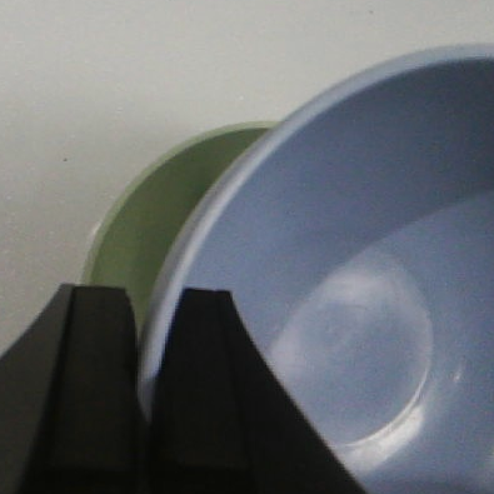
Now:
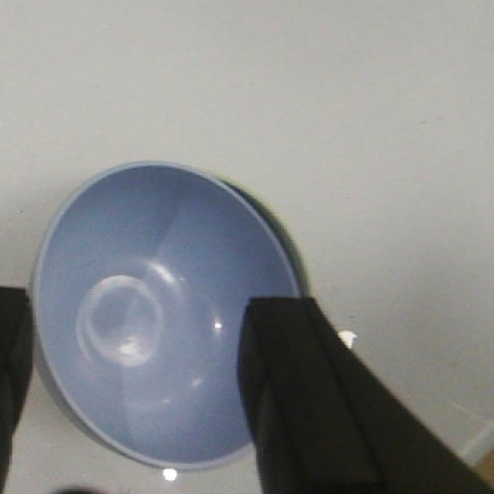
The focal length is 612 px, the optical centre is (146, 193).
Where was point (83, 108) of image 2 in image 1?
[149, 28]
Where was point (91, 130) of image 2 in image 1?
[158, 59]
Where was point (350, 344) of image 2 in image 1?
hidden
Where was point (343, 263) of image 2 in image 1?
hidden
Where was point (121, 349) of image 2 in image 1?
hidden
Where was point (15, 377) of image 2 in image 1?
on the gripper
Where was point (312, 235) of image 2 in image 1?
hidden
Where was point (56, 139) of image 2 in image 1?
[113, 67]
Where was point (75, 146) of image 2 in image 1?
[136, 79]
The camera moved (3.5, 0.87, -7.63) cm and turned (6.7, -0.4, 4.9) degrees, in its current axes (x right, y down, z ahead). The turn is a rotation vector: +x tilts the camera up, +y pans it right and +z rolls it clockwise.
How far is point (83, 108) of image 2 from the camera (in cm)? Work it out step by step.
Match in image 1: (149, 28)
Lens distortion: small
Without the rotation = (149, 28) rotated by (-6.7, 0.4, -4.9) degrees = (142, 103)
Parallax in x = 142 - 83 = 59 px
Pixels from centre = 142 - 146 = -4 px
Depth = (focal length * move right - pixels from centre * move ahead) / parallax = (612 * 3.5 - (-4) * (-7.63)) / 59 = (2142 - 30.52) / 59 = 2111.48 / 59 = 35.8 cm
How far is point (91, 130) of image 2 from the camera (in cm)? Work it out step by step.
Match in image 1: (158, 59)
Lens distortion: small
Without the rotation = (158, 59) rotated by (-6.7, 0.4, -4.9) degrees = (154, 132)
Parallax in x = 154 - 91 = 63 px
Pixels from centre = 154 - 146 = 8 px
Depth = (focal length * move right - pixels from centre * move ahead) / parallax = (612 * 3.5 - 8 * (-7.63)) / 63 = (2142 - (-61.04)) / 63 = 2203.04 / 63 = 35.0 cm
